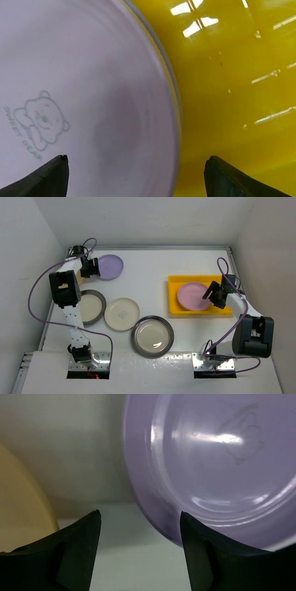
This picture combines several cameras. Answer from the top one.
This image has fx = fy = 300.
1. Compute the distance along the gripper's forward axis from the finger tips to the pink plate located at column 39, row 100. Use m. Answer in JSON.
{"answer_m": 0.048}
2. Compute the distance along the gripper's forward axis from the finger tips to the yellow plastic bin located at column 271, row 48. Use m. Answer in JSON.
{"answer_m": 0.056}
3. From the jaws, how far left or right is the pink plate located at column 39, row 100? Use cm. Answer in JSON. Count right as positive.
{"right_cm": -6.1}
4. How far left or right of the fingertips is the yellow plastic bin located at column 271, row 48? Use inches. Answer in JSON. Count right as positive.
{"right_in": 3.0}
